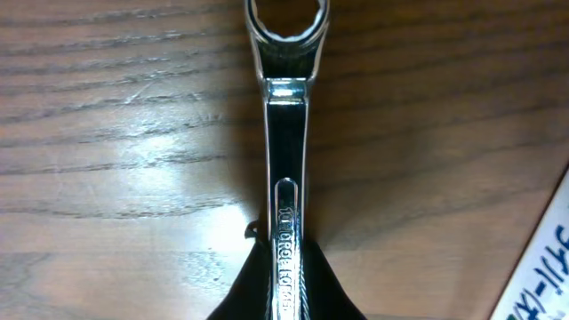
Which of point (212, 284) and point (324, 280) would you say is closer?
point (324, 280)

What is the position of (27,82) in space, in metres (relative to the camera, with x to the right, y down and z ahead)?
(-0.062, -0.018, 0.069)

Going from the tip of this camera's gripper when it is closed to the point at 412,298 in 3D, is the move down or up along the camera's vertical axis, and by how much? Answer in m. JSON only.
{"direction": "down", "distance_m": 0.019}

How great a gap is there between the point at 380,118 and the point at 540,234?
2.69 inches

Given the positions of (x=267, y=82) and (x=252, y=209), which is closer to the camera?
(x=267, y=82)

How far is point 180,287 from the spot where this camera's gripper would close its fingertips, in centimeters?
4.0

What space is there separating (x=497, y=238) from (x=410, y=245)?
0.029m

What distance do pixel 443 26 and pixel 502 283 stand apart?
0.098 metres

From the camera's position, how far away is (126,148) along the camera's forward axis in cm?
7.8

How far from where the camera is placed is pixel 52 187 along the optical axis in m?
0.083

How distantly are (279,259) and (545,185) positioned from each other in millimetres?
83

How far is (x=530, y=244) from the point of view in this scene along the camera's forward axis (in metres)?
0.095

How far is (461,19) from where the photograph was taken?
6.4 centimetres

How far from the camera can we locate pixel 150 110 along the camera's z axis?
7.3 cm

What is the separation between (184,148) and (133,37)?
29mm

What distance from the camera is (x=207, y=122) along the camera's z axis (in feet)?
0.245

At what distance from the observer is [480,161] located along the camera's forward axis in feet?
0.267

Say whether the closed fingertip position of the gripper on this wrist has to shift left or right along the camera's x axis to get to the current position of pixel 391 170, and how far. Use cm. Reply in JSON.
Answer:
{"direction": "right", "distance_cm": 3.2}

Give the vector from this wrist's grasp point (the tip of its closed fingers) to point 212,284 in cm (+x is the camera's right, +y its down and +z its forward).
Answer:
(-2.5, 1.1, 1.0)

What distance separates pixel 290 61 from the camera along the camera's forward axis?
0.066 meters

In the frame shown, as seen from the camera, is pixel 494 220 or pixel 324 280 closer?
pixel 324 280

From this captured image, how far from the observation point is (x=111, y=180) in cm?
8.3

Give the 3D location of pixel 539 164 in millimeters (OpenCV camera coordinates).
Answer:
(74, 2, 82)

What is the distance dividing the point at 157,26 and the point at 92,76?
0.069ft

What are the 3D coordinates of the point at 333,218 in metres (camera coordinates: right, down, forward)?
(0.016, 0.019, 0.090)
